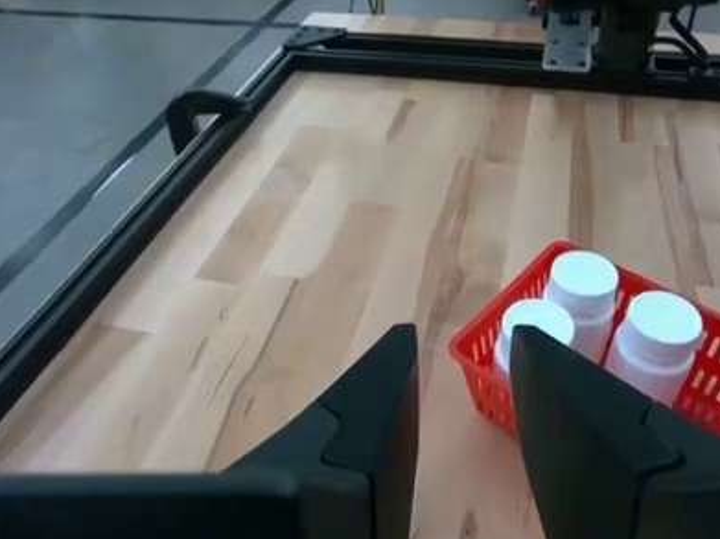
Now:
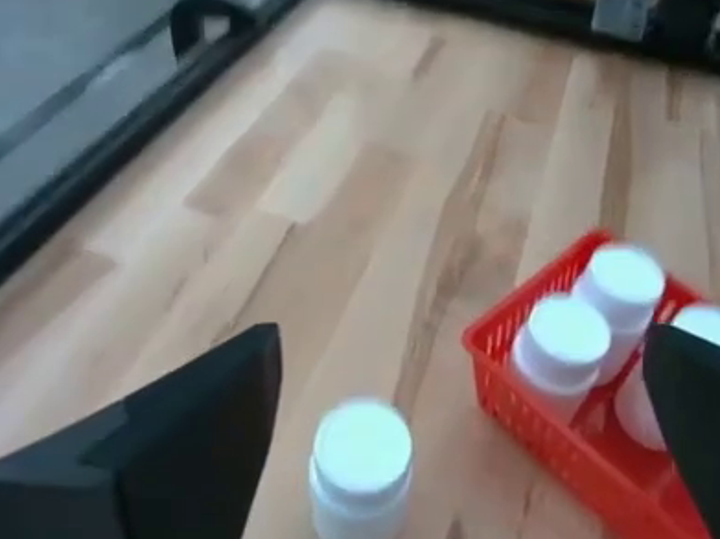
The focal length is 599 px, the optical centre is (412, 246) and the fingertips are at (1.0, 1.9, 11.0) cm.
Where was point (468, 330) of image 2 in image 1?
[453, 341]
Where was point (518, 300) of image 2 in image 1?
[494, 311]
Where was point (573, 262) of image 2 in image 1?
[540, 272]
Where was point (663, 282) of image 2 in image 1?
[617, 277]
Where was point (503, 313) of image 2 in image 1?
[483, 323]
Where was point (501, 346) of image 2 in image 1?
[487, 353]
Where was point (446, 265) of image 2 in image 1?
[436, 297]
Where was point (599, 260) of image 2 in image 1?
[558, 265]
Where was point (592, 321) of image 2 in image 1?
[559, 318]
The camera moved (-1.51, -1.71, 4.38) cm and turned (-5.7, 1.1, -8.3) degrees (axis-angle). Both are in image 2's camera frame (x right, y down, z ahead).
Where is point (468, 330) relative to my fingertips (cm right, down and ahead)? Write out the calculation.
Same point in image 1: (453, 341)
Lens distortion: small
Corrected for the turn = (453, 341) rotated by (5.7, -1.1, 8.3) degrees = (431, 285)
Shift in y = 285 - 330 = -45 px
Pixels from centre = 285 - 246 = 39 px
Depth = (focal length × move down - pixels from centre × move ahead) / shift = (599 × (-1.71) - 39 × 4.38) / (-45) = (-1024.29 - 170.82) / (-45) = -1195.11 / (-45) = 26.6 cm
Right of the camera = (x - centre x) × depth / focal length = (468 - 412) × 26.6 / 599 = 2.5 cm
Down from the camera = (y - centre y) × depth / focal length = (330 - 246) × 26.6 / 599 = 3.7 cm
Offset = (right, down, depth) - fingertips = (2.5, 3.7, 26.6) - (1.0, 1.9, 11.0) = (1.5, 1.8, 15.6) cm
Is that point where the fingertips would close? no
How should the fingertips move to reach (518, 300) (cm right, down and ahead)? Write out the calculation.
Same point in image 1: (494, 311)
Lens distortion: small
Corrected for the turn = (494, 311) rotated by (5.7, -1.1, 8.3) degrees = (476, 261)
Shift in x = 476 - 518 = -42 px
Pixels from centre = 476 - 412 = 64 px
Depth = (focal length × move right - pixels from centre × move ahead) / shift = (599 × (-1.51) - 64 × 4.38) / (-42) = (-904.49 - 280.32) / (-42) = -1184.81 / (-42) = 28.2 cm
Right of the camera = (x - centre x) × depth / focal length = (518 - 412) × 28.2 / 599 = 5.0 cm
Down from the camera = (y - centre y) × depth / focal length = (300 - 246) × 28.2 / 599 = 2.5 cm
Offset = (right, down, depth) - fingertips = (5.0, 2.5, 28.2) - (1.0, 1.9, 11.0) = (4.0, 0.6, 17.2) cm
Is that point where the fingertips would close? no
